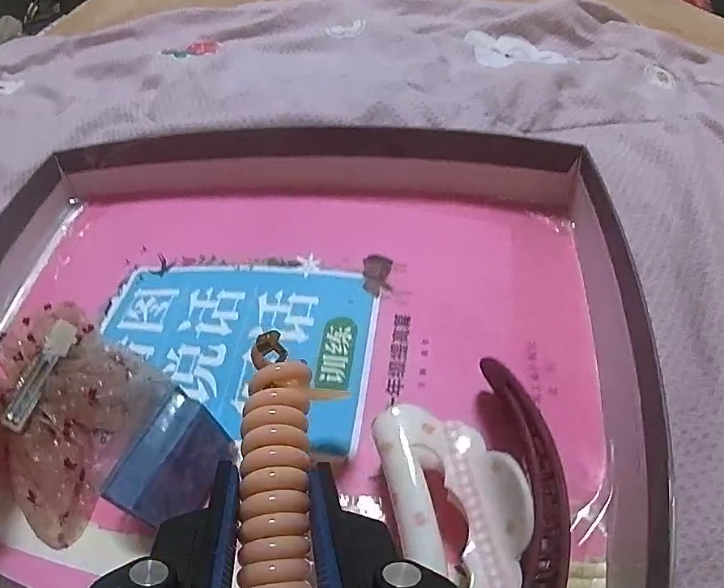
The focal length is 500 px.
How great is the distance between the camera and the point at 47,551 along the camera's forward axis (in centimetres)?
13.8

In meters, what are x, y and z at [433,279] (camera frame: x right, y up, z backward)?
(0.031, 0.006, -0.215)

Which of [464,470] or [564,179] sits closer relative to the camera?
[464,470]

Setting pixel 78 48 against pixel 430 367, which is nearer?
pixel 430 367

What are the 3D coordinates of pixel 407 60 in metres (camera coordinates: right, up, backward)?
(0.040, 0.176, -0.347)

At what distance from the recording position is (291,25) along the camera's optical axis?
41.8 cm

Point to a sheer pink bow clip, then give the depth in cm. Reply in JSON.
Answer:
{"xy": [52, 398], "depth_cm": 15.5}

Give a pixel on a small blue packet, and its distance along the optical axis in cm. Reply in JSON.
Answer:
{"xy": [157, 455], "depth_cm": 13.5}

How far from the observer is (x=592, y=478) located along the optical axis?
0.154 metres

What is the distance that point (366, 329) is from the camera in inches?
7.77

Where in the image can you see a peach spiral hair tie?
[274,471]

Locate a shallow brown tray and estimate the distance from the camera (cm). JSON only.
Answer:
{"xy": [631, 342], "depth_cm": 16.2}

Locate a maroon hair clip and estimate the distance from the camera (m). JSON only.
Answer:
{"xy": [530, 439], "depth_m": 0.134}

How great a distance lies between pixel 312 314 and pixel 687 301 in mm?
170

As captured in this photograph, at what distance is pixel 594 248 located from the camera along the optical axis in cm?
20.7

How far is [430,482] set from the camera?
13.9 cm

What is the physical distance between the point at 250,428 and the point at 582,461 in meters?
0.119

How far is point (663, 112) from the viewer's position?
305 mm

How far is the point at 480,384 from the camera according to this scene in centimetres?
18.1

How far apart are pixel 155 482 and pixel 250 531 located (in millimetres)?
52

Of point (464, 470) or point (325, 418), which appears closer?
point (464, 470)

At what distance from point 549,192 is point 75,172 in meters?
0.270
